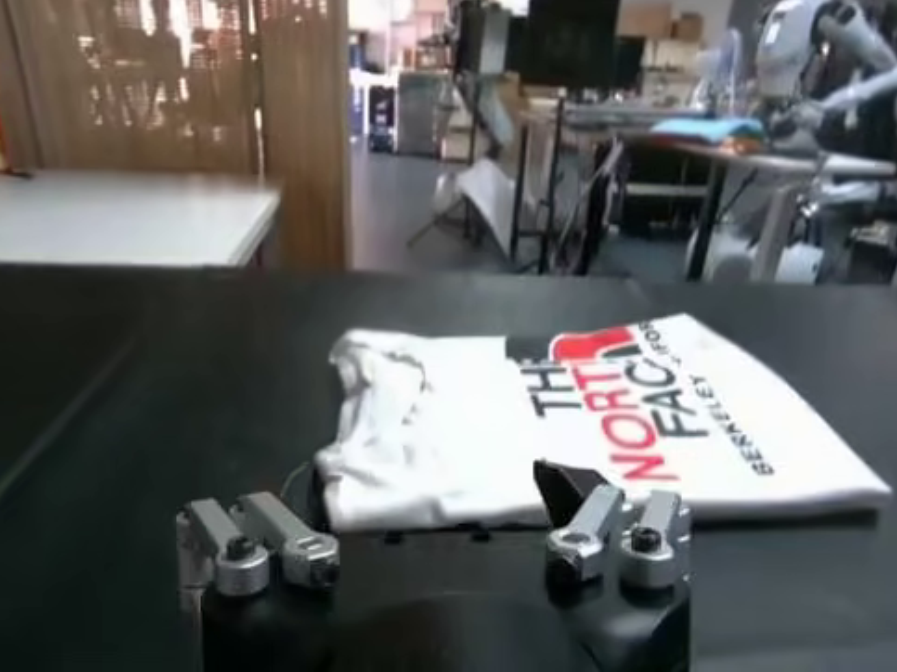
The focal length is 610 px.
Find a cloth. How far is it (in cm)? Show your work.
Pixel: (641, 401)
Endpoints: (339, 429), (814, 413)
Size in the image = sqrt((814 - 339)**2 + (429 - 413)**2) = 475 px
Physical size ~ 33.2 cm
Distance from the camera = focal length * physical size / size in the image = 610 * 33.2 / 475 = 42.6 cm
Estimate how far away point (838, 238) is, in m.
2.932
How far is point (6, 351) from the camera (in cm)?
53.4
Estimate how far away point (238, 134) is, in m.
1.386
